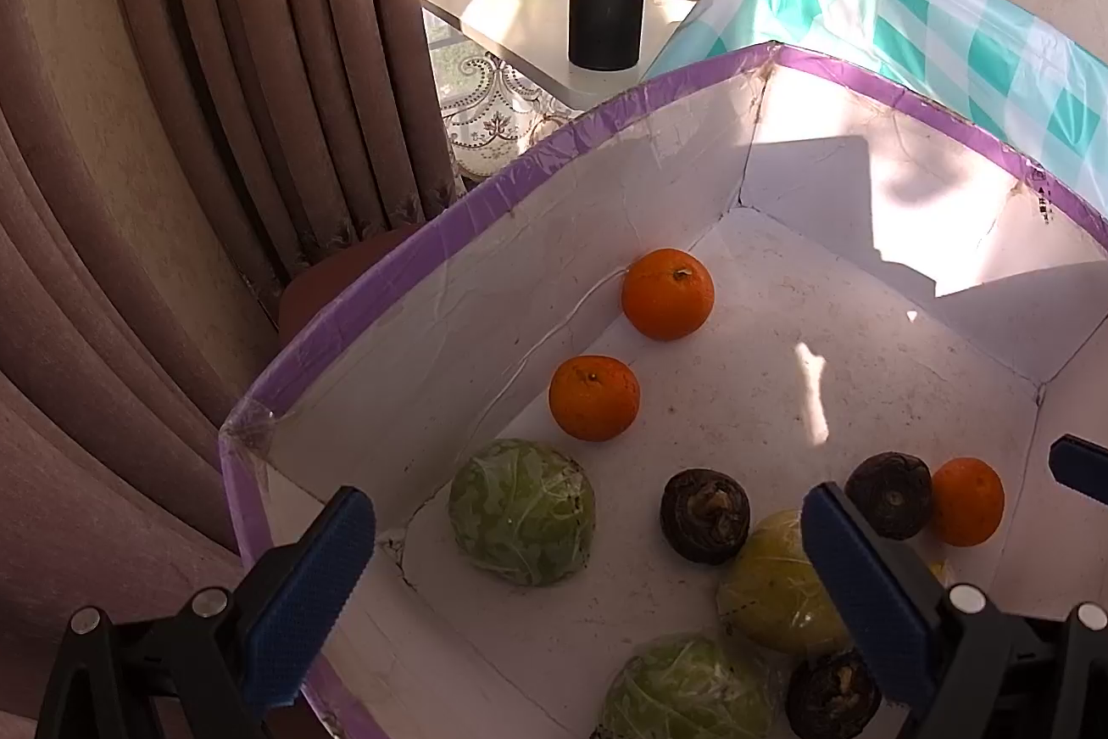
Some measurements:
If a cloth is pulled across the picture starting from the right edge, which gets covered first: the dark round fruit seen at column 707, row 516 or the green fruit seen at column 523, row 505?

The dark round fruit.

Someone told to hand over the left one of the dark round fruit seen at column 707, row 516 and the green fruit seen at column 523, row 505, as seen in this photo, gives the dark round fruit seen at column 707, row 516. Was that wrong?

Yes.

